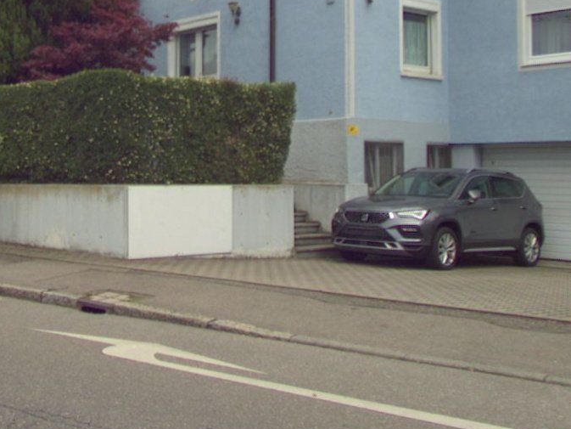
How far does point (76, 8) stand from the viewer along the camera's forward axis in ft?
48.6

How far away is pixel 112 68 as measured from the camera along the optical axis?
453 inches

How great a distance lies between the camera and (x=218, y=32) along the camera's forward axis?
17653 mm

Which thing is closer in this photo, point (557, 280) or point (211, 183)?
point (557, 280)

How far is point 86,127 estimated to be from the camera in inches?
473

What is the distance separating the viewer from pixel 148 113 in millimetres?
11883

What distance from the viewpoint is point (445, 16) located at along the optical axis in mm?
17307

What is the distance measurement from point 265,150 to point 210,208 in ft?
5.37

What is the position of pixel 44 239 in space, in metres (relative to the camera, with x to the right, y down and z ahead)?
(-3.46, 0.38, 11.94)

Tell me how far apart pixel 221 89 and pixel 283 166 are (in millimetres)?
1964

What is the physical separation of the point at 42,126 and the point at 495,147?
899 centimetres

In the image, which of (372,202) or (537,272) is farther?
(372,202)

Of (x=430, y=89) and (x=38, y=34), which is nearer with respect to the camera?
(x=38, y=34)

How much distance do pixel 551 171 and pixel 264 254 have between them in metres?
7.39

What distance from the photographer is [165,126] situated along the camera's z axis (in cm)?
1215

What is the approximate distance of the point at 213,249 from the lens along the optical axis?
11.9 meters

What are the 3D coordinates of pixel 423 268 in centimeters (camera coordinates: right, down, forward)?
(154, 59, 1058)

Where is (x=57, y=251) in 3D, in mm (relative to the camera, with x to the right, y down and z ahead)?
(-2933, 495, 10745)

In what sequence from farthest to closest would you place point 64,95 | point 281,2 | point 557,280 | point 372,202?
1. point 281,2
2. point 372,202
3. point 64,95
4. point 557,280

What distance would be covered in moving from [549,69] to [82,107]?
859 centimetres

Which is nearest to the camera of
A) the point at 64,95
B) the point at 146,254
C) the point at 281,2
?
the point at 146,254

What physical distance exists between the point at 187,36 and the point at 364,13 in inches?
194

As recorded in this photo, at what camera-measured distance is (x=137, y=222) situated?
11.8 meters
